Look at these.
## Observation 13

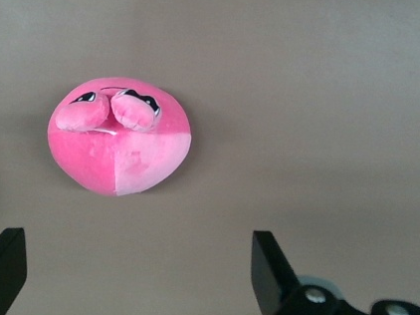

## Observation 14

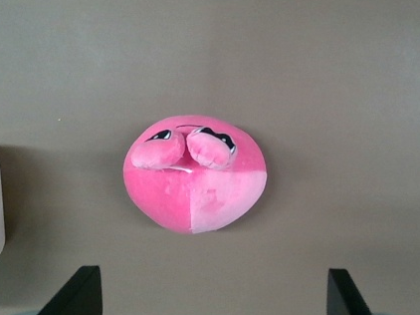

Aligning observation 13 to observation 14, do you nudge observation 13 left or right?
Right
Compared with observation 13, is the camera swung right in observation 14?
No
